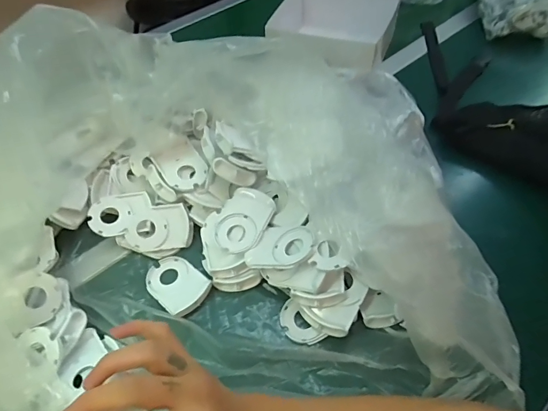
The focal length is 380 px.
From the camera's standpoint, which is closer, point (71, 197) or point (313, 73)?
point (313, 73)

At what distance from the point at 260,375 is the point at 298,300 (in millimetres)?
86

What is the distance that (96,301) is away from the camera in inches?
17.13

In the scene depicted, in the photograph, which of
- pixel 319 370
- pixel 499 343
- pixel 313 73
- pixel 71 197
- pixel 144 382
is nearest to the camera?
pixel 144 382

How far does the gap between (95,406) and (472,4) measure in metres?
0.993

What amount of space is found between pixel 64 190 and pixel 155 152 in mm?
124

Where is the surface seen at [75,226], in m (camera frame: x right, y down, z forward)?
(-0.261, 0.027, 0.499)

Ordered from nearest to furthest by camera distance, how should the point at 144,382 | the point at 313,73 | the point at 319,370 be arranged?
1. the point at 144,382
2. the point at 319,370
3. the point at 313,73

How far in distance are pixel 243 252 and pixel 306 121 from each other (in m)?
0.170

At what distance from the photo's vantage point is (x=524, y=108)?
657 mm

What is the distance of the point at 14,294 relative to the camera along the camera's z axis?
405 mm

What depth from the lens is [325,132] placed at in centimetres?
42.8

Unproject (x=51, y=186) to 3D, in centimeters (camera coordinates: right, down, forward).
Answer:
(-27.6, -2.4, 47.1)

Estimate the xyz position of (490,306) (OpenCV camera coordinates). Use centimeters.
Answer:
(20.3, 9.4, 35.5)

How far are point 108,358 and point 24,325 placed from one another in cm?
21.2

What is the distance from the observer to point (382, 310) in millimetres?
421

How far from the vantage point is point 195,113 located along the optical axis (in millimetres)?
555

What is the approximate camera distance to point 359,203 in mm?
399

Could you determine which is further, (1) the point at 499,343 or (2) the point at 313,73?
(2) the point at 313,73

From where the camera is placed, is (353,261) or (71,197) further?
(71,197)

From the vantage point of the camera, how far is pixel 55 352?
383 mm

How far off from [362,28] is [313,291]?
0.575m

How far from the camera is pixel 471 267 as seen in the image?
37.3 cm
